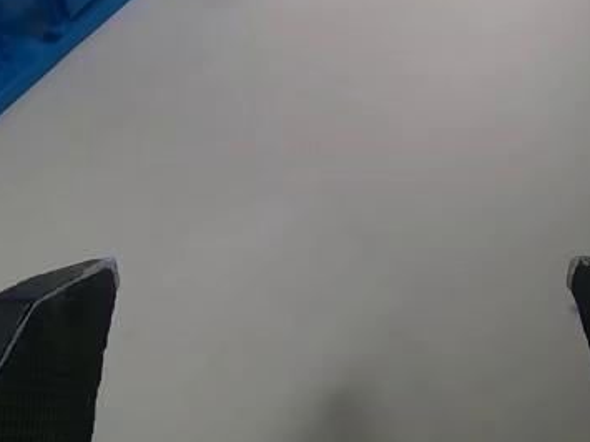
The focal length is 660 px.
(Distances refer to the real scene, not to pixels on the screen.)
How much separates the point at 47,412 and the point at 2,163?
12.5 cm

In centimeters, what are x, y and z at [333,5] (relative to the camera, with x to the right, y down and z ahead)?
(1.3, -7.3, 22.1)

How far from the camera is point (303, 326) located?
0.145 metres

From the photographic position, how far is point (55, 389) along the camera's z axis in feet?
0.246

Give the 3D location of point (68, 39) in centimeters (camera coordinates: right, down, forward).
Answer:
(-7.1, -5.7, 20.4)

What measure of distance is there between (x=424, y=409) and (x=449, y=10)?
140 millimetres

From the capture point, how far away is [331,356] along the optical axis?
14.1 cm

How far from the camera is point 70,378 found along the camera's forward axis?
0.262 feet

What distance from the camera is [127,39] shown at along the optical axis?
0.693 ft

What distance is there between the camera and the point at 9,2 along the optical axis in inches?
7.98

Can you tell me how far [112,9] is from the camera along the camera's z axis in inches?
8.53

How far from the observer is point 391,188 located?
0.564 ft

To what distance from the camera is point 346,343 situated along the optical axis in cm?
14.3

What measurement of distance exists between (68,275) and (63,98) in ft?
0.401

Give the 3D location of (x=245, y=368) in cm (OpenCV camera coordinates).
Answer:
(-1.1, 3.1, 13.7)
